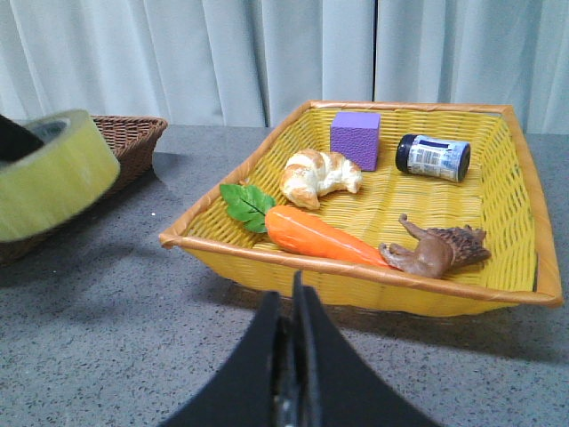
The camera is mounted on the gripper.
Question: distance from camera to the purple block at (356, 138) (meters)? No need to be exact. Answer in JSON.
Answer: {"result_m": 0.56}

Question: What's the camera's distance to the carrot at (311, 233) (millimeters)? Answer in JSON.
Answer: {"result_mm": 403}

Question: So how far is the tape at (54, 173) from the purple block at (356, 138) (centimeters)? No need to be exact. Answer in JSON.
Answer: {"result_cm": 37}

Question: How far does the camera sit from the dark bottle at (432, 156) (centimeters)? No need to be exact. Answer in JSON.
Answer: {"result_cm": 52}

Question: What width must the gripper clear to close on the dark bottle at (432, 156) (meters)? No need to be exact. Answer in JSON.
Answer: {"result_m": 0.05}

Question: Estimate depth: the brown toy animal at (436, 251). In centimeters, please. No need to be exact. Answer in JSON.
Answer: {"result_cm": 36}

